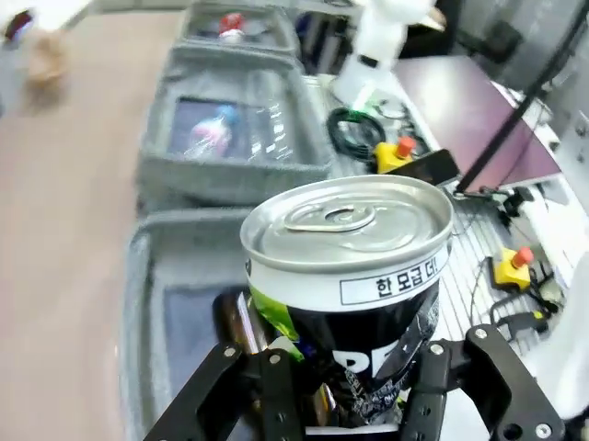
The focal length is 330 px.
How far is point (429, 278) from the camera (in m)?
0.089
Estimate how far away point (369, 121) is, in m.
0.822
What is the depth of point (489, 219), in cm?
70.4
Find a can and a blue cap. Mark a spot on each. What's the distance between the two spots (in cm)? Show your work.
Can: at (348, 253), depth ≈ 9.1 cm
Blue cap: at (225, 110), depth ≈ 53.4 cm
Difference in the image plane ≈ 24.1 cm
Depth difference = 53.4 - 9.1 = 44.3 cm
Distance = sqrt(difference in the image plane^2 + depth difference^2) = sqrt(24.1^2 + 44.3^2) = 50.4 cm
